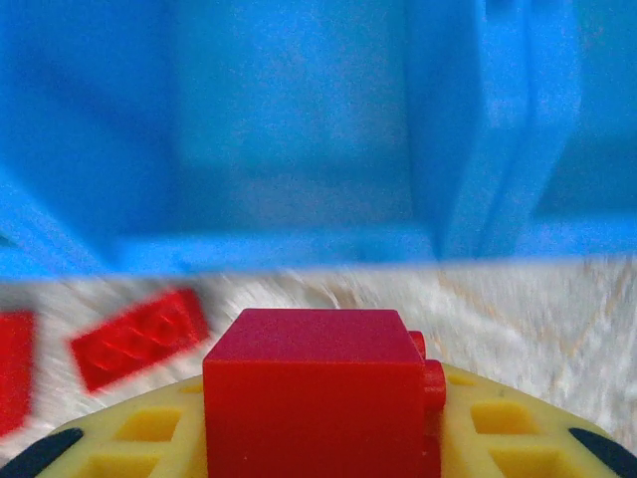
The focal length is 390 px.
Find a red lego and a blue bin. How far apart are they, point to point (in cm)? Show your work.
Red lego: pixel (155, 329), depth: about 19.0 cm
Blue bin: pixel (193, 134), depth: about 21.1 cm
Offset across the image: about 10.2 cm
Depth offset = 21.1 - 19.0 = 2.1 cm
Distance = sqrt(offset across the image^2 + depth offset^2) = sqrt(10.2^2 + 2.1^2) = 10.4 cm
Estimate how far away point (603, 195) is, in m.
0.189
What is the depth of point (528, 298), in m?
0.193
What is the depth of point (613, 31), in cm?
19.3
